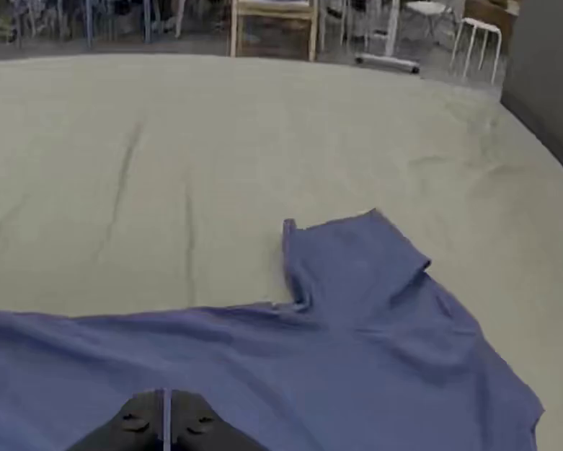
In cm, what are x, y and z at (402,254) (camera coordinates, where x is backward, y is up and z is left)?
(-53.8, -3.7, -16.2)

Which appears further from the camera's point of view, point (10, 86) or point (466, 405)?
point (10, 86)

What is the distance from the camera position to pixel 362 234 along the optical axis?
55.9cm

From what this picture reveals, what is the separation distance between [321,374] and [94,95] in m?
0.778

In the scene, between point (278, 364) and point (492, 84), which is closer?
point (278, 364)

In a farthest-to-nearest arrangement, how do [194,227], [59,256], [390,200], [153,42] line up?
[153,42], [390,200], [194,227], [59,256]

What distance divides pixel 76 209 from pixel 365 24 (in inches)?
156.07

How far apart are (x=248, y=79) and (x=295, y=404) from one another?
816 millimetres

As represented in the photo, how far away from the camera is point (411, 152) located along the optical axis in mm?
761

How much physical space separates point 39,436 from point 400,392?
13.41 inches

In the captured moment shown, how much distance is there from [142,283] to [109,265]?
0.163 feet

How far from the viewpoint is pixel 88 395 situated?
0.324 meters

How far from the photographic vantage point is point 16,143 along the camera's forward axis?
646mm

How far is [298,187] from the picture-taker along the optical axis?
62.7cm

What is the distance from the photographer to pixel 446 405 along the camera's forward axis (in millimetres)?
377

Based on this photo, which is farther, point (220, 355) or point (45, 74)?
point (45, 74)

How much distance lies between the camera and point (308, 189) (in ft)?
2.045

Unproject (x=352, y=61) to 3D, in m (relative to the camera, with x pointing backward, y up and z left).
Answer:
(-3.014, 1.233, -0.590)

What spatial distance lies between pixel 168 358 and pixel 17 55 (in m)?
3.468

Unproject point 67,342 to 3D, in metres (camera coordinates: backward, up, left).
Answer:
(-0.360, -0.120, 0.210)

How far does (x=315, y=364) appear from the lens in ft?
1.302

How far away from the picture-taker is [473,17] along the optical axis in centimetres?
503.4

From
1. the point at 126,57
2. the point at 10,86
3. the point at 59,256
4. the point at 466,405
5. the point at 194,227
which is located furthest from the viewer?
the point at 126,57
